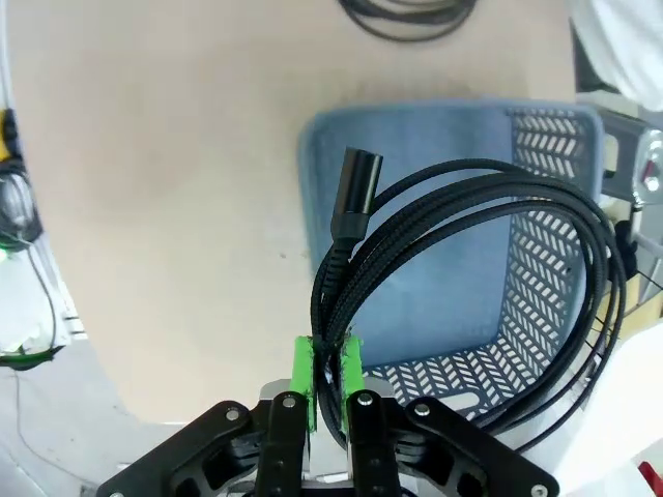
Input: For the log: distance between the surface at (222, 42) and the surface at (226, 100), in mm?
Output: 54 mm.
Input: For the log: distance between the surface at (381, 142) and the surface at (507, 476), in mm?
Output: 297 mm.
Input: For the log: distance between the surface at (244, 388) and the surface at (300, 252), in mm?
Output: 195 mm.
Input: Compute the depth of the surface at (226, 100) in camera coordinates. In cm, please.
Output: 30.1 cm.
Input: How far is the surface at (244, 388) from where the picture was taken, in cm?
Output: 43.2 cm.
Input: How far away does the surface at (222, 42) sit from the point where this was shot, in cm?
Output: 27.9 cm.
